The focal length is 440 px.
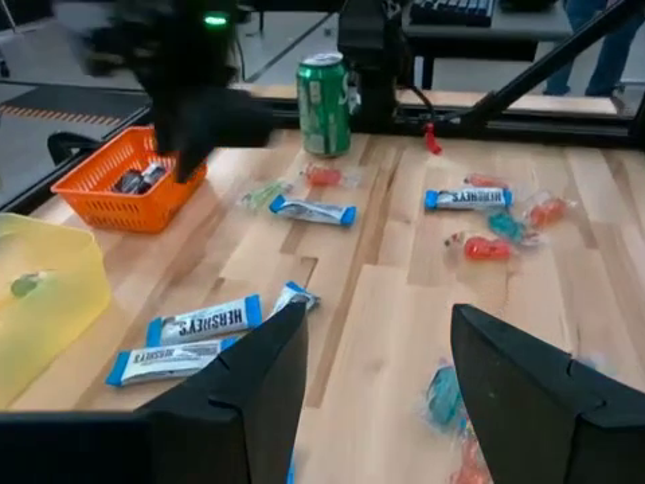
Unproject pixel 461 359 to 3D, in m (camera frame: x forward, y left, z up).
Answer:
(0.095, -0.031, -0.026)

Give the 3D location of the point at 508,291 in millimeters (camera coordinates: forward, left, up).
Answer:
(371, -162, -43)

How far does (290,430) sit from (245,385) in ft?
0.088

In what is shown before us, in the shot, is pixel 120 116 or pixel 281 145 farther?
pixel 120 116

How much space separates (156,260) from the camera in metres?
0.440

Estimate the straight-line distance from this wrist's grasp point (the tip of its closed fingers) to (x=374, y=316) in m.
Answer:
0.257

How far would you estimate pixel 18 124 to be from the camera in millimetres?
2963

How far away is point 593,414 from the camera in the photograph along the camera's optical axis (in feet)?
0.182

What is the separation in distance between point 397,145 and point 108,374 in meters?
0.436

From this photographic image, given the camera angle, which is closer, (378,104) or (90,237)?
(90,237)

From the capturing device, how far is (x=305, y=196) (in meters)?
0.512

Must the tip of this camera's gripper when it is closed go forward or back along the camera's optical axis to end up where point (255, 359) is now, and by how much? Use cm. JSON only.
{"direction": "back", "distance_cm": 3.5}

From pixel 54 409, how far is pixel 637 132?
684 mm

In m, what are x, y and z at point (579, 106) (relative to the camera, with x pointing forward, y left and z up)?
(0.639, -0.389, 0.205)

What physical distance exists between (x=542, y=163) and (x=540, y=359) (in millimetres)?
535

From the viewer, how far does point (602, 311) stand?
1.136 feet

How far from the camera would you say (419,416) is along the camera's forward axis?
0.289 meters

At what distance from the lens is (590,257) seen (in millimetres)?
397

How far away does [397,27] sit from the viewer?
54.6 cm

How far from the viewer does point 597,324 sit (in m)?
0.337

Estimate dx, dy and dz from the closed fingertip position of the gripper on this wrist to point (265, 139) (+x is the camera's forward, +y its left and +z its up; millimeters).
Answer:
(193, 54, 91)

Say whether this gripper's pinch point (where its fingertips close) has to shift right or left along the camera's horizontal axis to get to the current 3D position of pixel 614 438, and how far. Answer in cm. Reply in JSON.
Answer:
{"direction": "right", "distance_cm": 2.0}

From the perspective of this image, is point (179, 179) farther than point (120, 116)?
No

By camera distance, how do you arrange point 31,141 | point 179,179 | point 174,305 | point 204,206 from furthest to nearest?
point 31,141
point 204,206
point 174,305
point 179,179

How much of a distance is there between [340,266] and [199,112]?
19.6 centimetres

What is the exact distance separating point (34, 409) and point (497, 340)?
352 mm

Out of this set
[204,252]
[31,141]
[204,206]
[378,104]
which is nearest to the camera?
[204,252]
